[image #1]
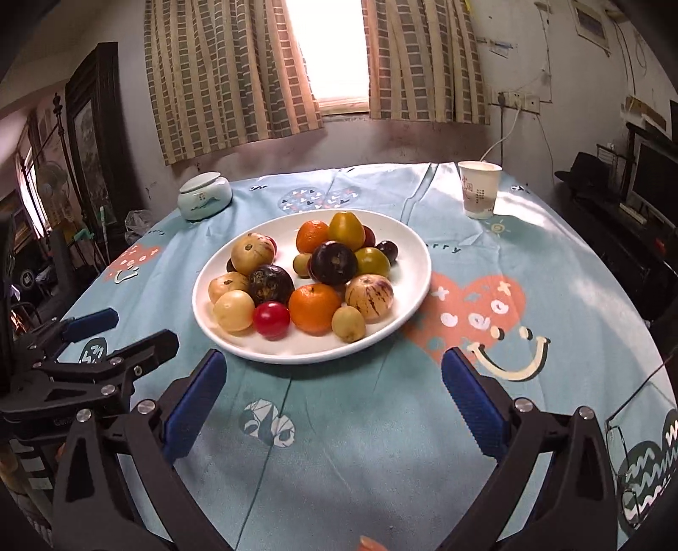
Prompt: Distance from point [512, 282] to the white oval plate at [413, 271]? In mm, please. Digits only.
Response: 116

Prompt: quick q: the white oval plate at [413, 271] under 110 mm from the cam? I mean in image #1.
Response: No

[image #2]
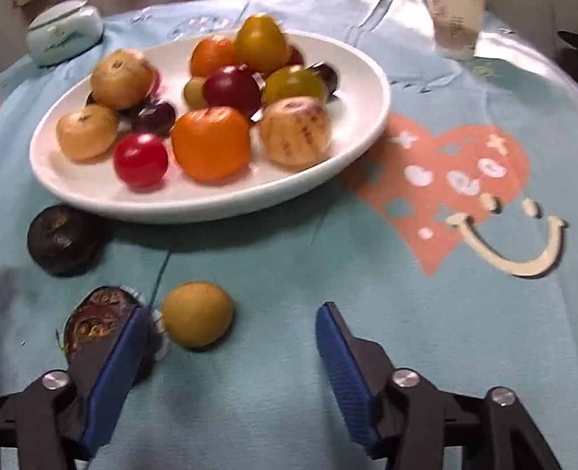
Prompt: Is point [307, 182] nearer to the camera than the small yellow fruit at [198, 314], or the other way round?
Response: small yellow fruit at [198, 314]

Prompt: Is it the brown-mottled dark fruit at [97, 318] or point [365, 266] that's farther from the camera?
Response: point [365, 266]

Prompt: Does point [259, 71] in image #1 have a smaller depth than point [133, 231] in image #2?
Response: No

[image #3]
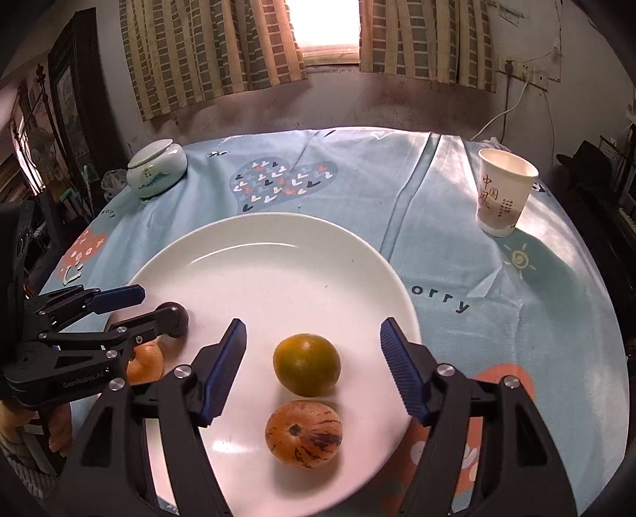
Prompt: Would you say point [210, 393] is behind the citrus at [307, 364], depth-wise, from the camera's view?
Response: No

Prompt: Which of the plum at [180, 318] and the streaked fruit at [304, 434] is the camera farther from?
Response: plum

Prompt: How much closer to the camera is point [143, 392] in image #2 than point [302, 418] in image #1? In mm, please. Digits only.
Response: 46

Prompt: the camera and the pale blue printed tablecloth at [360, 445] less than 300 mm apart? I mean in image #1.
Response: Yes

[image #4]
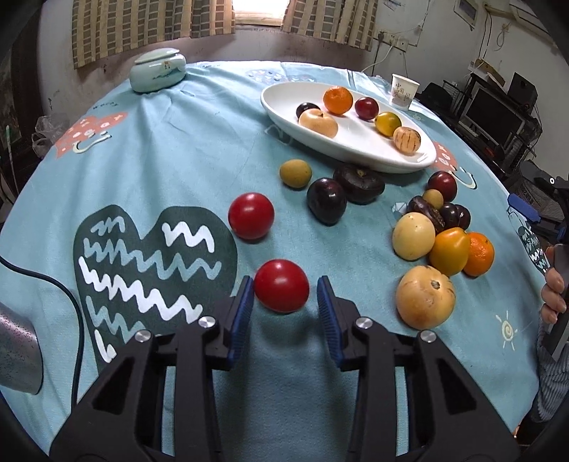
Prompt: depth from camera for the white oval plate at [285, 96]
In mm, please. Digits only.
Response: 295

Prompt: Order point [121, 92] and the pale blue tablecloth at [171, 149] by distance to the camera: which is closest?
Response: pale blue tablecloth at [171, 149]

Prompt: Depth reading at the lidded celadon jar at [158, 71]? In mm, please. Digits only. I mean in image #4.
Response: 310

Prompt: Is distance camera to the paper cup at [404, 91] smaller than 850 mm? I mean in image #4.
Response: Yes

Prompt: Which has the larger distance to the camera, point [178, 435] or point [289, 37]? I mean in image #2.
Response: point [289, 37]

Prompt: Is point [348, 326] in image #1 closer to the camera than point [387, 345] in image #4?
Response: No

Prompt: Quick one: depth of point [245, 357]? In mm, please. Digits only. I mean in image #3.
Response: 167

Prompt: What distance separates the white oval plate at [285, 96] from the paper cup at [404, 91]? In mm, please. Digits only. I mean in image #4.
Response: 323

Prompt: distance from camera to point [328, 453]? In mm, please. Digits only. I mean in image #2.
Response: 107

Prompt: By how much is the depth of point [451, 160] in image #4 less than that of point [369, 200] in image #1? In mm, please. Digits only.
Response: 153

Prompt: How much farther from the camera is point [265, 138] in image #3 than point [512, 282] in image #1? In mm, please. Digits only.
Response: 235

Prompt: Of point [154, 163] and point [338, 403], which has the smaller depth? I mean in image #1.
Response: point [338, 403]

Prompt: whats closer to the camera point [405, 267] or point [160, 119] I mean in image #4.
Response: point [405, 267]

